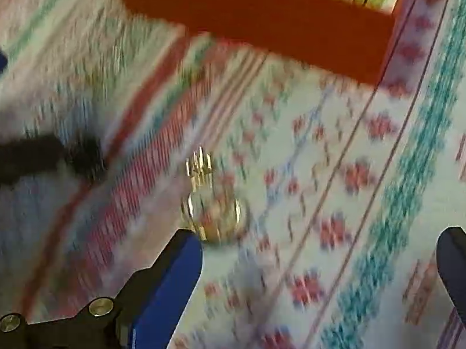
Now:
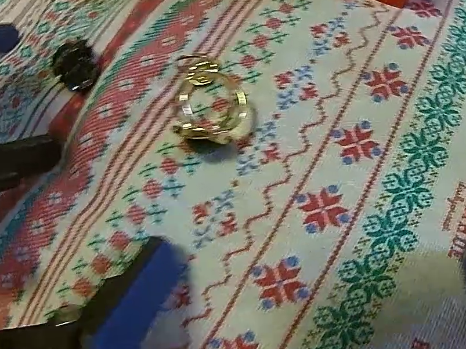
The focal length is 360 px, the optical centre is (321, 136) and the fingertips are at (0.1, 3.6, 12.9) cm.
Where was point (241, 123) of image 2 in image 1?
[237, 219]
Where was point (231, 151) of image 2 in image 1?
[232, 244]
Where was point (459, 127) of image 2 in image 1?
[420, 212]
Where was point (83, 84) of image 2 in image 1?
[97, 177]
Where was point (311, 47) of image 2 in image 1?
[293, 142]
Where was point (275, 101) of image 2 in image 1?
[265, 197]
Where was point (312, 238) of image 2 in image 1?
[298, 312]
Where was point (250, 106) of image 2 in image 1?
[244, 203]
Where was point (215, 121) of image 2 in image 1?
[215, 218]
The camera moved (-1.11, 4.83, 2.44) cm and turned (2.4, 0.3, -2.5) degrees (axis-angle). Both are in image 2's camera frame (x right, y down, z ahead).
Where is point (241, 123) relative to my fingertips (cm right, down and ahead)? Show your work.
Same point in image 1: (237, 219)
Lens distortion: small
Without the rotation = (237, 219) rotated by (-2.4, -0.3, 2.5) degrees = (230, 231)
Shift in y = 231 − 123 = 108 px
Pixels from centre = 231 − 136 = 95 px
Depth = (focal length × move down − pixels from centre × move ahead) / shift = (360 × 4.83 − 95 × 2.44) / 108 = (1738.8 − 231.8) / 108 = 1507 / 108 = 14.0 cm
Right of the camera = (x − centre x) × depth / focal length = (241 − 321) × 14.0 / 360 = -3.1 cm
Down from the camera = (y − centre y) × depth / focal length = (123 − 136) × 14.0 / 360 = -0.5 cm
From the fingertips = (right, down, depth) − fingertips = (-3.1, -0.5, 14.0) − (0.1, 3.6, 12.9) = (-3.2, -4.1, 1.1) cm
Between the fingers? no
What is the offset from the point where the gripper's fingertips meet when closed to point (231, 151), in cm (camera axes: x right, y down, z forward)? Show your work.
Same point in image 1: (232, 244)
Lens distortion: small
Without the rotation = (232, 244) rotated by (-2.4, -0.3, 2.5) degrees = (224, 257)
Shift in y = 257 − 151 = 106 px
Pixels from centre = 257 − 136 = 121 px
Depth = (focal length × move down − pixels from centre × move ahead) / shift = (360 × 4.83 − 121 × 2.44) / 106 = (1738.8 − 295.24) / 106 = 1443.56 / 106 = 13.6 cm
Right of the camera = (x − centre x) × depth / focal length = (231 − 321) × 13.6 / 360 = -3.4 cm
Down from the camera = (y − centre y) × depth / focal length = (151 − 136) × 13.6 / 360 = 0.6 cm
From the fingertips = (right, down, depth) − fingertips = (-3.4, 0.6, 13.6) − (0.1, 3.6, 12.9) = (-3.5, -3.0, 0.7) cm
Between the fingers? no
